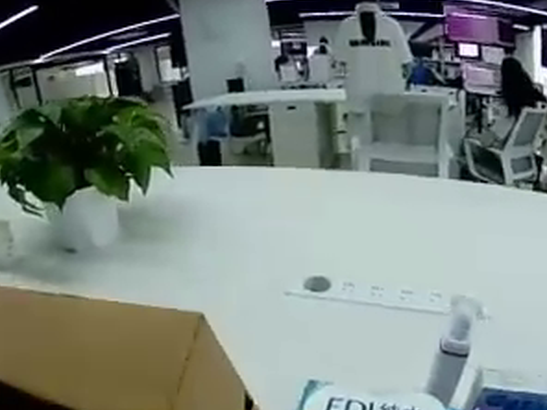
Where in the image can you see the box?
[67,338]

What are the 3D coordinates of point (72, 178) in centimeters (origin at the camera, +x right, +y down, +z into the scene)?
(-32.0, -5.1, 57.2)

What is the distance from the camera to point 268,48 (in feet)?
16.932

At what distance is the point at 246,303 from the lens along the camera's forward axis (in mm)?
507

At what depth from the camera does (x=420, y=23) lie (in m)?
5.424

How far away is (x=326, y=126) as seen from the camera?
3388 mm

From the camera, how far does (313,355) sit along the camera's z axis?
40.7cm

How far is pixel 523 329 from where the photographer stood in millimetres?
414

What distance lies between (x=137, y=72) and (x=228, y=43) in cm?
153.5

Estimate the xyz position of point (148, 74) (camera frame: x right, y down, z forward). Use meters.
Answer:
(-1.849, -2.089, 5.653)

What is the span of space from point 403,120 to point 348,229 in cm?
157.0

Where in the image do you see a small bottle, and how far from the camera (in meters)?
(451,348), 0.285 meters

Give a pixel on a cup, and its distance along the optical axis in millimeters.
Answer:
(2, 241), 641 millimeters

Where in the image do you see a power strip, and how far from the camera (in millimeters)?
(379, 292), 516 millimeters

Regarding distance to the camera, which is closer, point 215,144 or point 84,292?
point 84,292

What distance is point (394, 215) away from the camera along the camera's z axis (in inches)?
30.22

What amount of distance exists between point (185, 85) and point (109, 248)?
5257 mm

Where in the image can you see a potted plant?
(76, 163)

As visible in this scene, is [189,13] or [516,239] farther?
[189,13]

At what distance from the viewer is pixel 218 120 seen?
173.62 inches

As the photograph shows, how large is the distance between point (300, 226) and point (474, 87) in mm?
3110

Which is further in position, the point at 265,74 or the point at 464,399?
the point at 265,74
